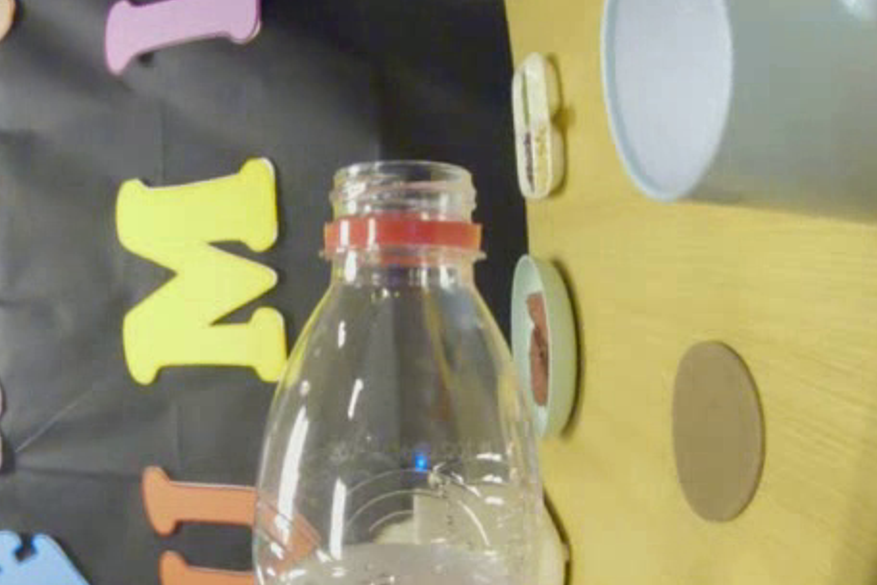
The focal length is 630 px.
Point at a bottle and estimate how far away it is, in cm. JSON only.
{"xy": [399, 462], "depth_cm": 9.9}
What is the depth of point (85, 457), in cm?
104.1
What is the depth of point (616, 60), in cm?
14.4
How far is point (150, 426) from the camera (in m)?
0.994
